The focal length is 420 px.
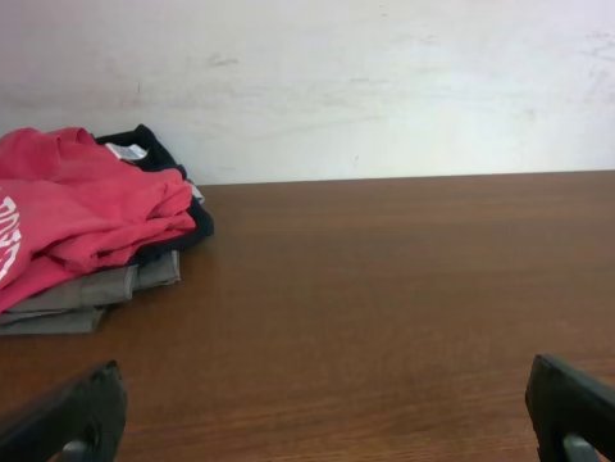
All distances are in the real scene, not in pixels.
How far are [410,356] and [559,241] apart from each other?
0.274m

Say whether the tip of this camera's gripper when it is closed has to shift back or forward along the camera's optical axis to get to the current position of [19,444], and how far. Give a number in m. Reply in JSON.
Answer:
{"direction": "back", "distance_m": 0.029}

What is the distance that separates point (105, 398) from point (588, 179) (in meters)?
0.742

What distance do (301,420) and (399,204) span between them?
35.0 cm

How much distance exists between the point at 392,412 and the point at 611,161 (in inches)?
24.96

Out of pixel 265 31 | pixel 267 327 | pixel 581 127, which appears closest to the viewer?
pixel 267 327

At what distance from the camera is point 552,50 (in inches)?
22.34

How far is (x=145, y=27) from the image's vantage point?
1.693 feet

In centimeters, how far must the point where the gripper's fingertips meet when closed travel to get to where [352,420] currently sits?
20.7

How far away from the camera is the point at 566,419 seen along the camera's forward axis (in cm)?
7.8

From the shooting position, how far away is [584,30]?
0.556 meters

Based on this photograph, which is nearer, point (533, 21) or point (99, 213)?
point (99, 213)

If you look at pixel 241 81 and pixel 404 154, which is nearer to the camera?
pixel 241 81

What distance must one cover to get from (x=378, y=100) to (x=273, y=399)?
43.6 cm

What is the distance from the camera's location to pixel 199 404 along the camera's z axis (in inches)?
11.51

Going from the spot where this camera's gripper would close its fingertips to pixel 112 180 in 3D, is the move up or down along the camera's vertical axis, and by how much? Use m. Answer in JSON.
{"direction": "up", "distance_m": 0.085}

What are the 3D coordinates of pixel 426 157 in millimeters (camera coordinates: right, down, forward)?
(182, -113, 630)

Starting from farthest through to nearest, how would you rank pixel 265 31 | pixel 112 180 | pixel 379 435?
pixel 265 31
pixel 112 180
pixel 379 435

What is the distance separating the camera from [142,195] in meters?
0.415

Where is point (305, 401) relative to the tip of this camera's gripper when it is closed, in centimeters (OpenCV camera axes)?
(-0.5, 8.6, 19.8)

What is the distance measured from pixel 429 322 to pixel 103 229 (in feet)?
0.968

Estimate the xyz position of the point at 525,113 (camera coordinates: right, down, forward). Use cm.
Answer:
(33.0, -17.7, 60.9)

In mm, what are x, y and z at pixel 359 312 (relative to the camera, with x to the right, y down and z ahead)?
(47, 73, 372)

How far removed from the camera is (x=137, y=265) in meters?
0.385

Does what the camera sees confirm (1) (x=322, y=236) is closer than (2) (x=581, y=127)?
Yes

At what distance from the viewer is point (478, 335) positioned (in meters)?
0.345

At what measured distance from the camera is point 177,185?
0.438 m
